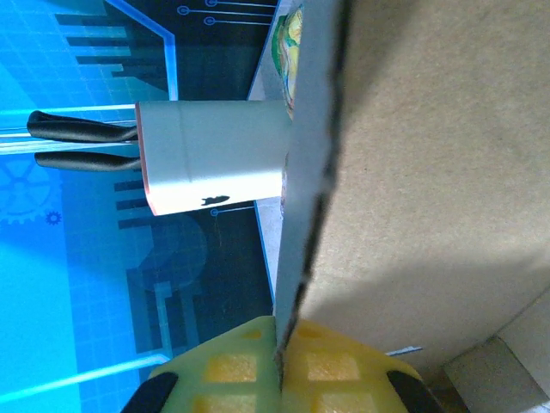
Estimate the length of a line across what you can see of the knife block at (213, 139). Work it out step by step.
Actual size ~ 13.8 cm
Endpoints: (213, 101), (215, 205)
Size in pixels = sqrt((215 - 213)**2 + (205 - 101)**2) = 104 px
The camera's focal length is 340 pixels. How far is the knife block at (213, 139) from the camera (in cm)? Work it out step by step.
Depth = focal length * actual size / size in pixels = 340 * 13.8 / 104 = 45.1 cm
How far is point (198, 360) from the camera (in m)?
0.067
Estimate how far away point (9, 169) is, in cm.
69.9
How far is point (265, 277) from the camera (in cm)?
78.7
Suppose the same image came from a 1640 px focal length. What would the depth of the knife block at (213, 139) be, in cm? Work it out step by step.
Depth = focal length * actual size / size in pixels = 1640 * 13.8 / 104 = 217.6 cm
